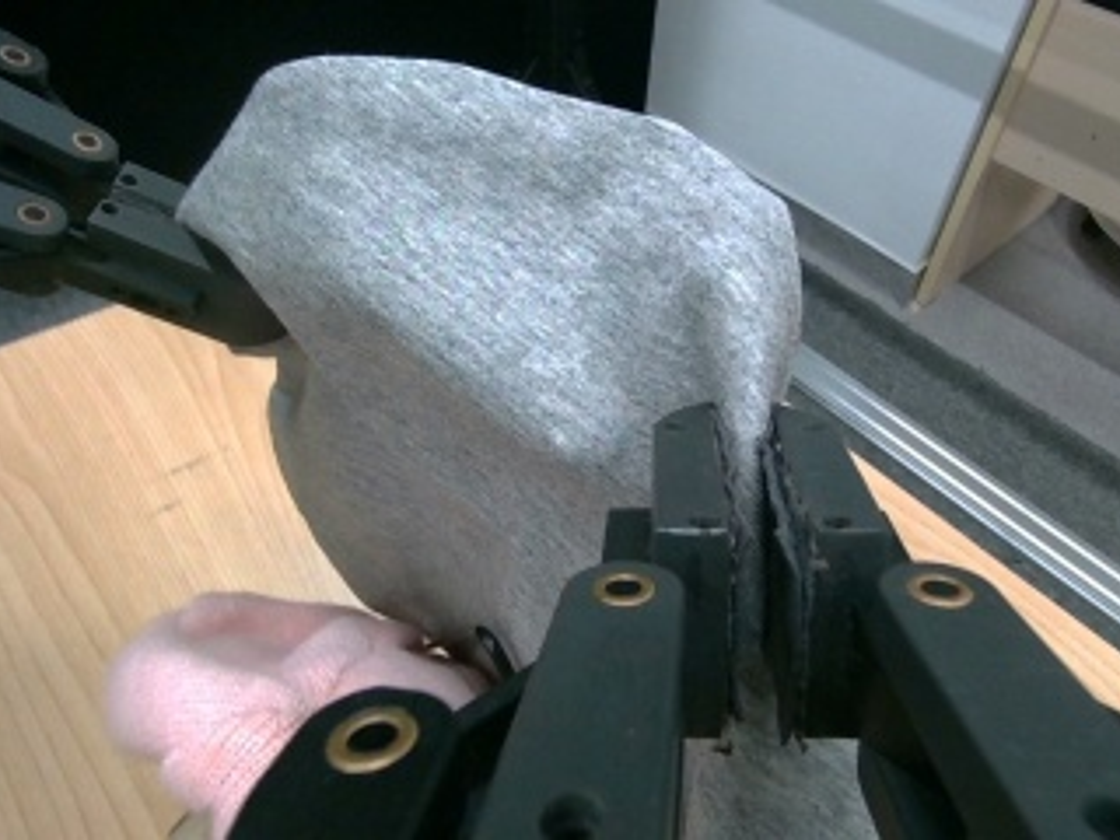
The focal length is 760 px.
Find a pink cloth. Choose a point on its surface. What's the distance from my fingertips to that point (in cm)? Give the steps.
Where the fingertips would meet: at (734, 464), depth ≈ 11.2 cm
Pink cloth: at (246, 659), depth ≈ 15.0 cm
Forward = object depth - fingertip depth = 15.0 - 11.2 = 3.8 cm
Right of the fingertips ≈ -9.3 cm
Down from the fingertips ≈ 4.1 cm
Distance = √(forward² + right² + down²) = √(3.8² + (-9.3)² + 4.1²) = 10.9 cm
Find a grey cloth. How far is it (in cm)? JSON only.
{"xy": [519, 260], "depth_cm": 12.7}
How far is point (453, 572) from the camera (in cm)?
17.0
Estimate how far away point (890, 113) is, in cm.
131.7
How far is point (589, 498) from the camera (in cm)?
12.2
